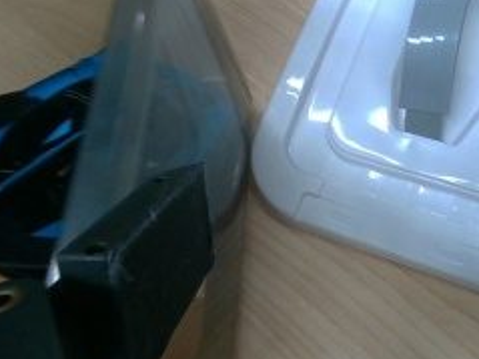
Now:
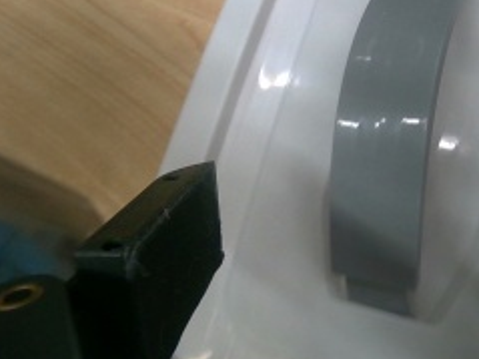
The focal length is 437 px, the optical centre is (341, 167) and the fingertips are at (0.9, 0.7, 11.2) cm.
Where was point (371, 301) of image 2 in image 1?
[419, 126]
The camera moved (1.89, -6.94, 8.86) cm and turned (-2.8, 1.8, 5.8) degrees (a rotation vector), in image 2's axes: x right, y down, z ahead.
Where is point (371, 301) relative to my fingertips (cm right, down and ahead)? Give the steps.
Same point in image 1: (419, 126)
Lens distortion: small
With the camera's turn undone = (419, 126) rotated by (2.8, -1.8, -5.8) degrees = (400, 98)
Parallax in y = 98 - 301 = -203 px
Pixels from centre = 98 - 167 = -69 px
Depth = (focal length × move down - pixels from centre × move ahead) / parallax = (437 × (-6.94) - (-69) × 8.86) / (-203) = (-3032.78 - (-611.34)) / (-203) = -2421.44 / (-203) = 11.9 cm
Right of the camera = (x - centre x) × depth / focal length = (371 - 341) × 11.9 / 437 = 0.8 cm
Down from the camera = (y - centre y) × depth / focal length = (301 - 167) × 11.9 / 437 = 3.6 cm
From the fingertips = (right, down, depth) - fingertips = (0.8, 3.6, 11.9) - (0.9, 0.7, 11.2) = (-0.1, 2.9, 0.7) cm
Between the fingers? no
